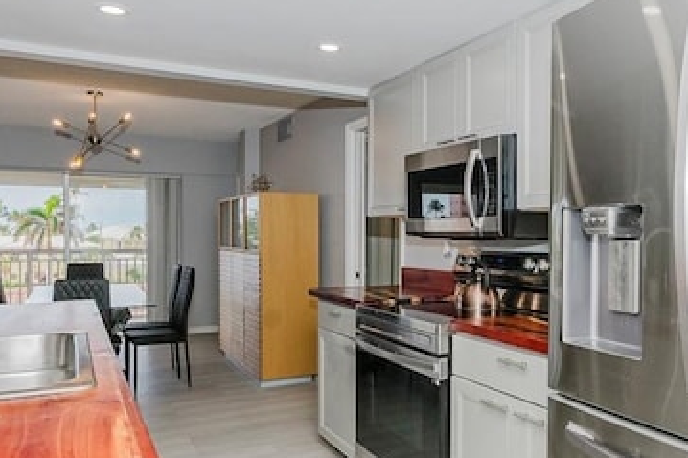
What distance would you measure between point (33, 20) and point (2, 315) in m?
1.32

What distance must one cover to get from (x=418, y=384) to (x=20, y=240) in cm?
688

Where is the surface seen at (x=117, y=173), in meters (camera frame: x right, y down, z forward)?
(-2.67, -0.65, 7.90)

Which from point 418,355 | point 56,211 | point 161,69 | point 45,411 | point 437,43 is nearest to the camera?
point 45,411

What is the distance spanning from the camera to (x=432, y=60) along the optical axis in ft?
11.0

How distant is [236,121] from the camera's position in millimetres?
6948

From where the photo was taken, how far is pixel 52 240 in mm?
8139

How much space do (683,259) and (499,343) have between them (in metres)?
1.02

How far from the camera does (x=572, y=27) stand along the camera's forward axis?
1661mm

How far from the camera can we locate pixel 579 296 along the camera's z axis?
1.67 meters

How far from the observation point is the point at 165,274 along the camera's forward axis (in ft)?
28.4

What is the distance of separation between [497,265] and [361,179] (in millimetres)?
2327

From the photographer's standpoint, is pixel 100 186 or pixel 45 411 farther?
pixel 100 186

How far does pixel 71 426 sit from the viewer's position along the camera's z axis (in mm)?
1258

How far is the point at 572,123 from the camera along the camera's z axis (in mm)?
1655

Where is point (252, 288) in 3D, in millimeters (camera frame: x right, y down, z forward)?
(-809, 546, 5774)

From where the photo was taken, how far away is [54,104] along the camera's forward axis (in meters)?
6.21

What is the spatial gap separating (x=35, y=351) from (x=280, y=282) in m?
3.49

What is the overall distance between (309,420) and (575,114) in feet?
11.1

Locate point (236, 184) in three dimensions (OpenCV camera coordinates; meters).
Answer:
(-1.36, -0.56, 8.41)

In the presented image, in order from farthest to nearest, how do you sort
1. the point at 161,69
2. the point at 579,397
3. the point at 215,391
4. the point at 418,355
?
the point at 215,391 > the point at 161,69 > the point at 418,355 > the point at 579,397

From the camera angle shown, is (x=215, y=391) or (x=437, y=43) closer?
(x=437, y=43)
